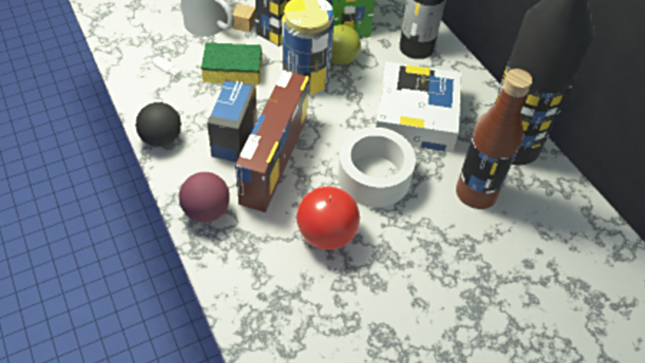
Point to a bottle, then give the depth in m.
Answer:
[551,58], 0.870 m

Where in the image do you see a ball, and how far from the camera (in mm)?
[204, 197], 906 mm

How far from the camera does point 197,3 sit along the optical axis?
1.12 meters

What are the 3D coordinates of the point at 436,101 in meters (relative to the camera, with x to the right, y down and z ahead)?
(0.170, -0.121, 1.048)

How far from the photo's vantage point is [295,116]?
0.99 meters

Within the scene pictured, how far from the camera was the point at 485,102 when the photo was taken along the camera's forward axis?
1115 millimetres

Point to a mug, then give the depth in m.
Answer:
(204, 7), 1.126 m

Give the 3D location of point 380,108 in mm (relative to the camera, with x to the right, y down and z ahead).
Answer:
(86, -109, 1034)

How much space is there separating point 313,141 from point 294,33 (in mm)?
163

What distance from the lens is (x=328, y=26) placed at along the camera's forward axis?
3.318 feet

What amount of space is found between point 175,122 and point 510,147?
46.3cm

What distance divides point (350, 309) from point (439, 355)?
0.12 metres

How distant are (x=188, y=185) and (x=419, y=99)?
37.0 centimetres

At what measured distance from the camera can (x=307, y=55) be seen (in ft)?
3.38

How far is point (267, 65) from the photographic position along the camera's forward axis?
3.747 feet

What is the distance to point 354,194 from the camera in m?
0.98

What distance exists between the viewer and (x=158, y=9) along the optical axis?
1212 mm
